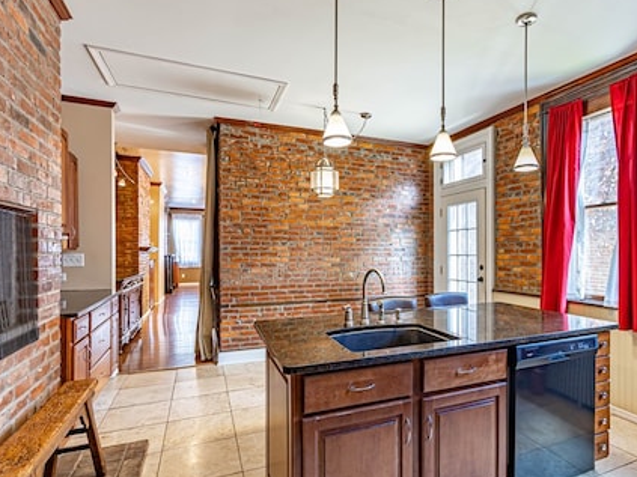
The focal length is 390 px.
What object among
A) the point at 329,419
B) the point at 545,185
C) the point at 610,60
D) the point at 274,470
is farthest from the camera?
the point at 545,185

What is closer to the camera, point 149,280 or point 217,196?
point 217,196

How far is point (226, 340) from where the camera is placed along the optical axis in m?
4.76

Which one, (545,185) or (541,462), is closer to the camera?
(541,462)

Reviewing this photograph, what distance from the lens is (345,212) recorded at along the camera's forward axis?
519 centimetres

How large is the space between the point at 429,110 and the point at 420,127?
0.59 metres

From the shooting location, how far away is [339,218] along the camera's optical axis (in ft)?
17.0

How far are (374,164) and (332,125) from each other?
325 centimetres

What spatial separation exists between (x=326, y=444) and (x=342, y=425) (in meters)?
0.10

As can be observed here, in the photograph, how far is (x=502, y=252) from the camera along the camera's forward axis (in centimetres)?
416

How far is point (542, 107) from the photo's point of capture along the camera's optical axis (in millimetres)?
3646

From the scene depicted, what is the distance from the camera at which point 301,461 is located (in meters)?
1.55

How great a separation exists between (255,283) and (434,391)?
335 centimetres

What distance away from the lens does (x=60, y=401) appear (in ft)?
7.42

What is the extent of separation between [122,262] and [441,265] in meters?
5.01

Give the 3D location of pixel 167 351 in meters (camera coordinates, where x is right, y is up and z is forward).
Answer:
(-1.92, -1.50, 5.50)

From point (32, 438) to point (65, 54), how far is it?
2.79 metres

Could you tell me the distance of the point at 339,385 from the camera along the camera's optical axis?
1.60 meters

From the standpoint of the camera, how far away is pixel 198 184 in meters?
9.52

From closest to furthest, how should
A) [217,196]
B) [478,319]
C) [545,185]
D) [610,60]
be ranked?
[478,319], [610,60], [545,185], [217,196]

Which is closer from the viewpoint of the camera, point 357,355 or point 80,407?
point 357,355

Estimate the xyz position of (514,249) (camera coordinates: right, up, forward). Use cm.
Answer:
(212, -12, 398)

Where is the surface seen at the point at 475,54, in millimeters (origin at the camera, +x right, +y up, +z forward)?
(1226, 1418, 2953)
